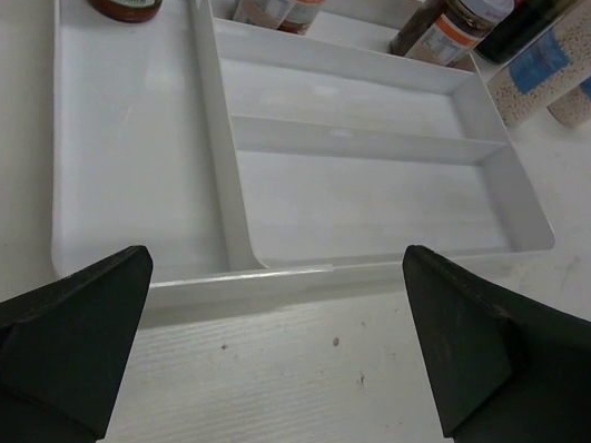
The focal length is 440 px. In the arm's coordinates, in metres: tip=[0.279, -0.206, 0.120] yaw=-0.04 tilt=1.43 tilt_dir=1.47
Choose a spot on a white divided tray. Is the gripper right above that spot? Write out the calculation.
White divided tray: pixel (355, 154)
Where the gripper would land: (194, 332)
Gap right in the image ≈ 0.106 m
Gap up in the image ≈ 0.145 m
Image right, in the arm's axes = (cos(yaw), sin(yaw)) = (cos(-0.04), sin(-0.04)) = (0.999, -0.040)
Image up, in the arm's axes = (-sin(yaw), cos(yaw)) = (0.040, 0.999)
Move = gap right · image right + gap up · image up = 0.106 · (0.999, -0.040) + 0.145 · (0.040, 0.999) = (0.112, 0.141) m
Target = tip + move = (0.279, -0.206) + (0.112, 0.141) = (0.391, -0.065) m
Length of the move = √(0.112² + 0.141²) = 0.180 m
Lined up (within 0.02 m)? 0.180 ≥ 0.02, so no
